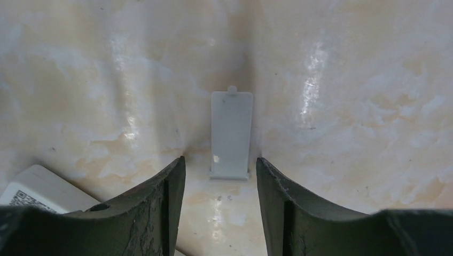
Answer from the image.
Is the QR label at [22, 199] right of the gripper or left of it? Left.
